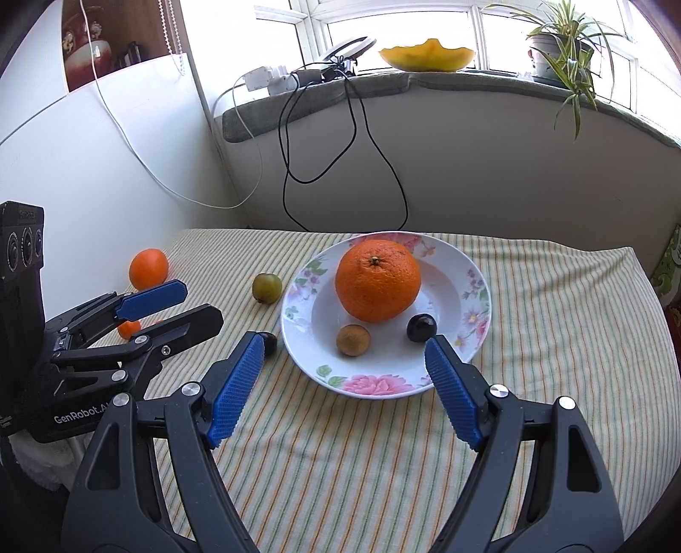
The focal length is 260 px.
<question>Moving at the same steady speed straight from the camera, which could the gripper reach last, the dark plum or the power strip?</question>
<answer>The power strip.</answer>
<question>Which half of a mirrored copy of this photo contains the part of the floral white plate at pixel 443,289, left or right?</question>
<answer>Left.</answer>
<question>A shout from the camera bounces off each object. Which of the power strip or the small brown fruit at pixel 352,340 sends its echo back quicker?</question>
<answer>The small brown fruit.</answer>
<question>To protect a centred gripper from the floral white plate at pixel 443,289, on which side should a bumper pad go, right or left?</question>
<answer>Right.</answer>
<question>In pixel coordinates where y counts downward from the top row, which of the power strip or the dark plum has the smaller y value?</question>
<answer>The power strip.</answer>
